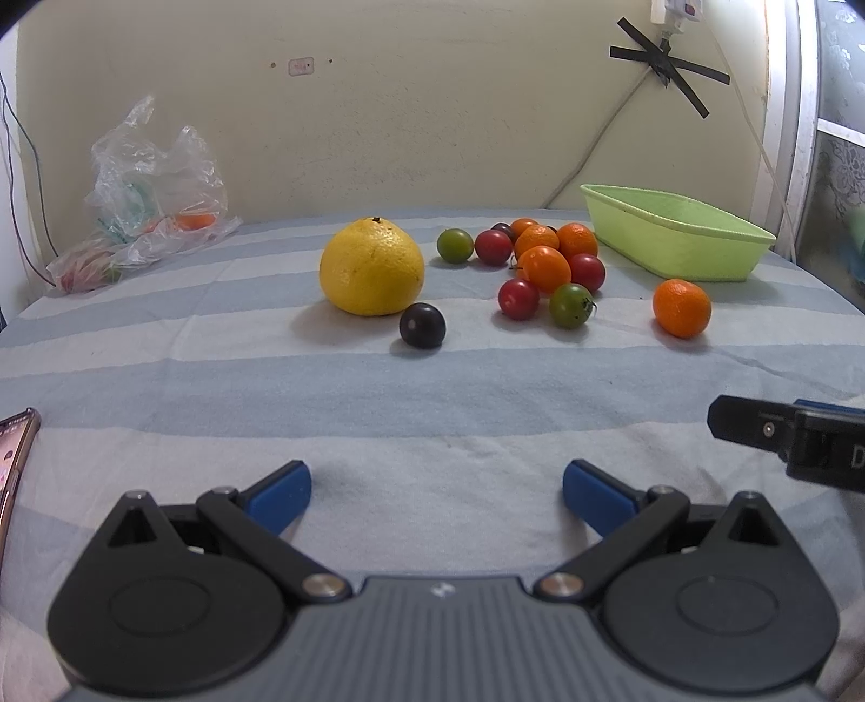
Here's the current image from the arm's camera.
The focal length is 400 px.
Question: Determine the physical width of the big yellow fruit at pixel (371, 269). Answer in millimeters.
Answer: 63 millimeters

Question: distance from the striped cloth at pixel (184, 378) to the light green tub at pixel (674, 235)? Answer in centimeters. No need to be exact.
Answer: 35 centimeters

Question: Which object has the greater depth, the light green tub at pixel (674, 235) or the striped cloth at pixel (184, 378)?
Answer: the light green tub

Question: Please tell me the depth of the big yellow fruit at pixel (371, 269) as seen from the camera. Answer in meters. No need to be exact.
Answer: 0.22 meters

